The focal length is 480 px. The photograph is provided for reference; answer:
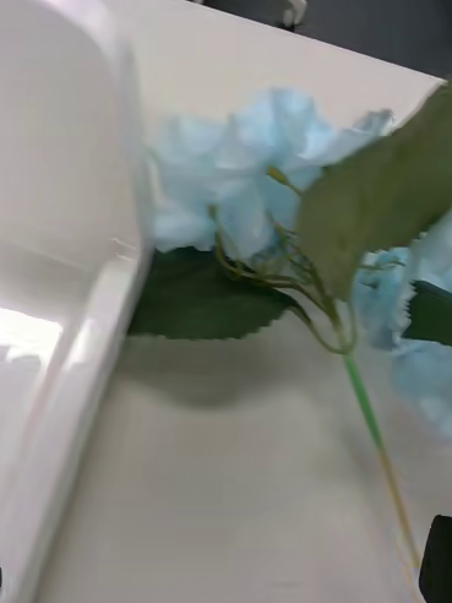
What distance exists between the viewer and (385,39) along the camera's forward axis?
1917mm

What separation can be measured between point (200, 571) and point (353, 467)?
0.290ft

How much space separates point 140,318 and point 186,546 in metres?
0.099

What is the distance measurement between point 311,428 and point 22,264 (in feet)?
0.511

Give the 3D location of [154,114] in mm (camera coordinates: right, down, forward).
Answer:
(-43, -113, 286)

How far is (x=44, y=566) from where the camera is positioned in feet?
0.574

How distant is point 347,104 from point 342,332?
19.3cm

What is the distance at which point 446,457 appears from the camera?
0.844 ft

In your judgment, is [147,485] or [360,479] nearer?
[147,485]

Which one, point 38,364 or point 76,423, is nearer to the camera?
point 76,423

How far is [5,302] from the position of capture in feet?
0.664

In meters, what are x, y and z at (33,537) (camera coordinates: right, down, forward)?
(-0.059, 0.073, 0.146)

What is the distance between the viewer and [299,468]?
22.6 cm

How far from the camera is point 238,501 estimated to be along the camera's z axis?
0.210 m

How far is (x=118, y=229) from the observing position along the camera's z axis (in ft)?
0.617

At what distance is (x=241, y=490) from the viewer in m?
0.212

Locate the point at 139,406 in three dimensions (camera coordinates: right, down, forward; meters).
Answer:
(-0.038, 0.046, 0.212)

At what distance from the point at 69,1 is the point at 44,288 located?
11.9cm

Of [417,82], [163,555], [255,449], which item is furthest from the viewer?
[417,82]

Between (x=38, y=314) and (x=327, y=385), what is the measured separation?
0.477 feet

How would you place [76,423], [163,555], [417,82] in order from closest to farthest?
[76,423]
[163,555]
[417,82]

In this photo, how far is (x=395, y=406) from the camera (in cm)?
25.9

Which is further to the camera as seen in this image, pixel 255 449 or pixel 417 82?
pixel 417 82
